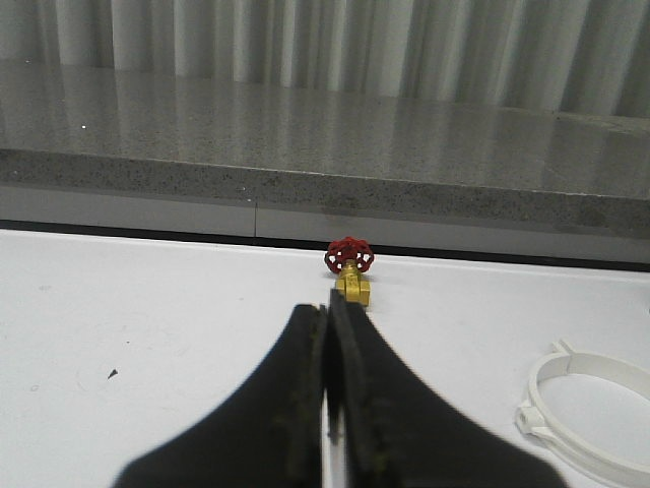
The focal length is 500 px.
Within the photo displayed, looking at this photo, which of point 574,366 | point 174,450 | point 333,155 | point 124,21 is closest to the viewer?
point 174,450

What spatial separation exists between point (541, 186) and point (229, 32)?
781 millimetres

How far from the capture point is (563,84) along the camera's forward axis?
1.092 m

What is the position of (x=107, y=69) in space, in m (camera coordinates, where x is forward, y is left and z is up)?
(1.113, 0.485, 0.336)

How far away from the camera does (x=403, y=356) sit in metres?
0.426

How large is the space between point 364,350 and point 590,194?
55.4 centimetres

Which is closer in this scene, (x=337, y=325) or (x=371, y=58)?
(x=337, y=325)

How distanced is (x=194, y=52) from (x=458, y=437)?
1.149 m

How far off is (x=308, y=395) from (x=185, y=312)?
0.400m

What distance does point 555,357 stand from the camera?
1.350 feet

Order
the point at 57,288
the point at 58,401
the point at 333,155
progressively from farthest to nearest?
the point at 333,155 > the point at 57,288 > the point at 58,401

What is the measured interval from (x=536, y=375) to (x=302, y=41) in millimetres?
885

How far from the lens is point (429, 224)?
0.591m

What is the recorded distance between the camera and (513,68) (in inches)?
42.52

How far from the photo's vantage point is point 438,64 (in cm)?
108.3

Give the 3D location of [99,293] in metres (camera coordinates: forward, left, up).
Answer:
(0.473, 0.214, -0.068)

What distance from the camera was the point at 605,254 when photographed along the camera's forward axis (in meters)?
0.609

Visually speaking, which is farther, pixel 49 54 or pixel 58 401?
pixel 49 54

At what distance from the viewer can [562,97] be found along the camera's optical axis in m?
1.103

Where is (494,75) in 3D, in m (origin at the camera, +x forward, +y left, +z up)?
(1.087, -0.365, 0.316)

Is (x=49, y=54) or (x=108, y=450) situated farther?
(x=49, y=54)

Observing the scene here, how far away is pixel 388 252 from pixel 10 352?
39.4 centimetres

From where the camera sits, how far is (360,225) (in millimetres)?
592
